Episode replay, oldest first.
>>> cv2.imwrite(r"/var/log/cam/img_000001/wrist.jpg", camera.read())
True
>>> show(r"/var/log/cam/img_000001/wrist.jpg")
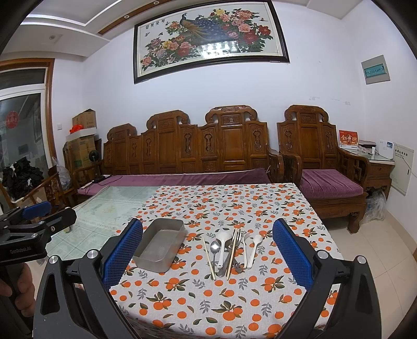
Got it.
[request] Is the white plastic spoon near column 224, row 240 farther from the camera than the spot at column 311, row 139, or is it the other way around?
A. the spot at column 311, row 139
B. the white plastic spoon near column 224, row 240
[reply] A. the spot at column 311, row 139
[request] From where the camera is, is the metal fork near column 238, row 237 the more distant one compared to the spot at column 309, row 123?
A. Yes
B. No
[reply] B. No
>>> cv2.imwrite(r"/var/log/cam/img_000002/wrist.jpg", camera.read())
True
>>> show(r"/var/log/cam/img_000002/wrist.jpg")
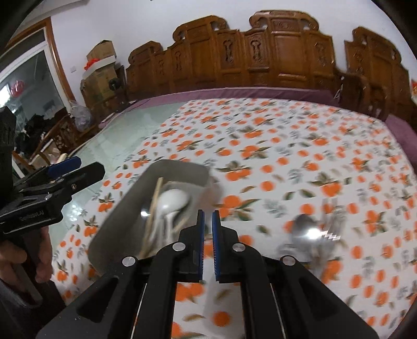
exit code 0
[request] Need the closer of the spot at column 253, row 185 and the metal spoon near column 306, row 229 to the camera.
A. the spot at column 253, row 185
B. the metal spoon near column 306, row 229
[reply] B. the metal spoon near column 306, row 229
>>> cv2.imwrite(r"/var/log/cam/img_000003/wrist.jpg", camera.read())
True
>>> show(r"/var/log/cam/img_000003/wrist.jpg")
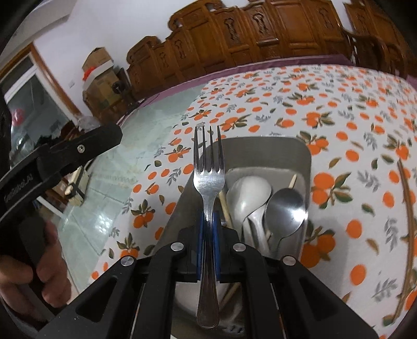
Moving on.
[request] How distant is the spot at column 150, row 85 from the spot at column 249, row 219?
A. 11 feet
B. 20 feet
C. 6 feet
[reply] C. 6 feet
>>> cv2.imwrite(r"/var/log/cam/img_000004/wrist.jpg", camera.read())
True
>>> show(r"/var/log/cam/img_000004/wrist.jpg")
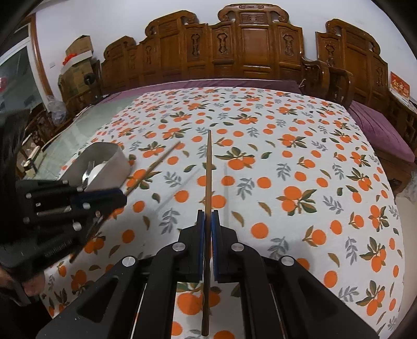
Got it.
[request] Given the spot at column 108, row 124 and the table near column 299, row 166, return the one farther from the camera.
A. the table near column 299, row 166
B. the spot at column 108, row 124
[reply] B. the spot at column 108, row 124
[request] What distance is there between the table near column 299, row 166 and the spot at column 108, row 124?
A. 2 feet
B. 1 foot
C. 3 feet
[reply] A. 2 feet
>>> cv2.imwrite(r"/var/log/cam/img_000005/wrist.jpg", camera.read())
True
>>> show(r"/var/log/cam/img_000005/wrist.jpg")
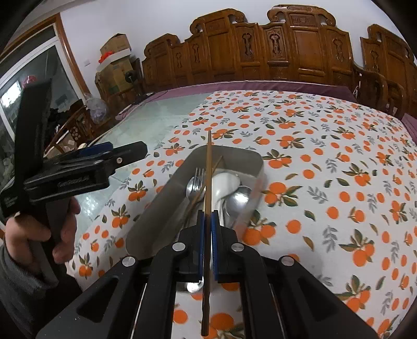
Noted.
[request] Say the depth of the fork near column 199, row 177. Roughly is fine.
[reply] 1 foot
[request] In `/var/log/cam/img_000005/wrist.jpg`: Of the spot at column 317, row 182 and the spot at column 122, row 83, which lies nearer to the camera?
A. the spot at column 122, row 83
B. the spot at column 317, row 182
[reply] B. the spot at column 317, row 182
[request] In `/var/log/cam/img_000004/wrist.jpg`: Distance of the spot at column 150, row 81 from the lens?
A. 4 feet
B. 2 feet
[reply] A. 4 feet
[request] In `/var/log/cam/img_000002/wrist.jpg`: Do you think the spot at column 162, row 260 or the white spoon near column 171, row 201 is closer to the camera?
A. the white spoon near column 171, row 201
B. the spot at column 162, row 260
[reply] B. the spot at column 162, row 260
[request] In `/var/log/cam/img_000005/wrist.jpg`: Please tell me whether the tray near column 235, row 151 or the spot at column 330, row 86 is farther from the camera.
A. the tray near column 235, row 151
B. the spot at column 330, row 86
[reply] B. the spot at column 330, row 86
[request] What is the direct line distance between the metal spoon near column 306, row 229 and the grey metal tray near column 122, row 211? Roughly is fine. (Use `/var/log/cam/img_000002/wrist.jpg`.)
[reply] 1 foot
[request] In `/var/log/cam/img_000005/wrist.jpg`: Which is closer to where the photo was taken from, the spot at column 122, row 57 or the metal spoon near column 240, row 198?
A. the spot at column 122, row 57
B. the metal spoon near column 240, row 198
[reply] B. the metal spoon near column 240, row 198
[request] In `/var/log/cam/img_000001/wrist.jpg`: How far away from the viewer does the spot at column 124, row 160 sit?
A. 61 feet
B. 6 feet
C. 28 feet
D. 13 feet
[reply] B. 6 feet
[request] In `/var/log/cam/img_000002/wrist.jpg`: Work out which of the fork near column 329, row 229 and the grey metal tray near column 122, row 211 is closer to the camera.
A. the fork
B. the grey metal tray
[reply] A. the fork
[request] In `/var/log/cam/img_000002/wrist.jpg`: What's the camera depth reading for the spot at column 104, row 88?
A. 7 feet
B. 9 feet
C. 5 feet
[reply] C. 5 feet
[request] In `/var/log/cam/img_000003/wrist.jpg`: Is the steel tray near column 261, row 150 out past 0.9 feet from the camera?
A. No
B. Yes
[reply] A. No
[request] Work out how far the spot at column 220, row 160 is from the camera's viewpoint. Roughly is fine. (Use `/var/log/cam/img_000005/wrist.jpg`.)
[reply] 1 foot
